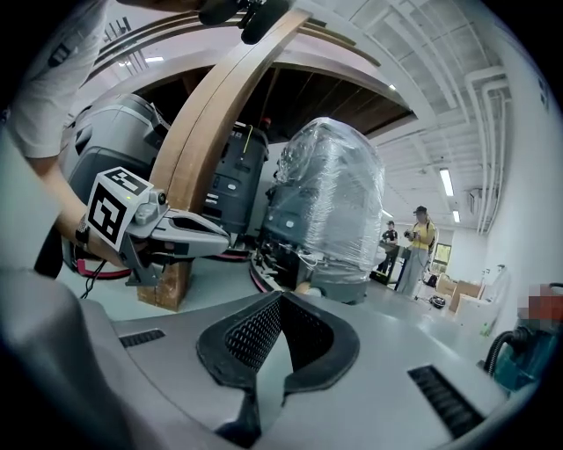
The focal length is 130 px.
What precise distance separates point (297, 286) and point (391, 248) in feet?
5.792

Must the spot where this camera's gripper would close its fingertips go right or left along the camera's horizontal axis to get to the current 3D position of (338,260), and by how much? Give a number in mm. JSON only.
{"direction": "right", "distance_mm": 276}

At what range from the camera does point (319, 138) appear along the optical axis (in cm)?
62.2

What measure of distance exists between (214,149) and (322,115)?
1547 mm

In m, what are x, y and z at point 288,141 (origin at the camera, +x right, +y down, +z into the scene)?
(0.065, -1.261, 1.773)

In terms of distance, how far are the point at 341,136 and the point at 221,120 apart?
597 mm

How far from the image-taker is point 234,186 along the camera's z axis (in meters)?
0.893

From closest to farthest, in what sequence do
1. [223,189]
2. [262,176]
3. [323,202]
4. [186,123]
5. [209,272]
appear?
[186,123]
[323,202]
[209,272]
[223,189]
[262,176]

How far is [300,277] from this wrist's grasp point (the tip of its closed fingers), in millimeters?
611

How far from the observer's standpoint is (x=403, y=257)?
1476 mm

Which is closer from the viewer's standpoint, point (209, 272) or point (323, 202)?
point (323, 202)

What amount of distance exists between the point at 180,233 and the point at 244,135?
3.303 feet

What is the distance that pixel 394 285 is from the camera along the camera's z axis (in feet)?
5.218

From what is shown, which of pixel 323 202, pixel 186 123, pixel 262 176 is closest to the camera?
pixel 186 123

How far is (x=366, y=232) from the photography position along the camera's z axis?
67.5cm

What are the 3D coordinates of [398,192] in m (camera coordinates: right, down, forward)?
(3.709, -1.078, 3.468)

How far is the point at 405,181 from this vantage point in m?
2.728

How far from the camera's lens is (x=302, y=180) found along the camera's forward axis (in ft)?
2.199

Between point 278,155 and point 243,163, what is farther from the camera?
point 278,155

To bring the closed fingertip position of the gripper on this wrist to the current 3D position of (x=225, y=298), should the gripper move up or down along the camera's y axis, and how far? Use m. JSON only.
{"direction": "down", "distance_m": 0.265}

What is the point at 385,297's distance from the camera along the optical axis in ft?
3.292

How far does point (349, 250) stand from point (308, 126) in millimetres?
747

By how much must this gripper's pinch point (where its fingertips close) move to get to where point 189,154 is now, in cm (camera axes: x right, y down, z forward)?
(-25.8, -25.6, 19.6)

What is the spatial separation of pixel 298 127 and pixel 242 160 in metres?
1.115

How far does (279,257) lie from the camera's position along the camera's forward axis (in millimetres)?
751

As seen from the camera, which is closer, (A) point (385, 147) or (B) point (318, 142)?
(B) point (318, 142)

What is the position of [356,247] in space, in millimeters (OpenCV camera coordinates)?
(387, 113, 649)
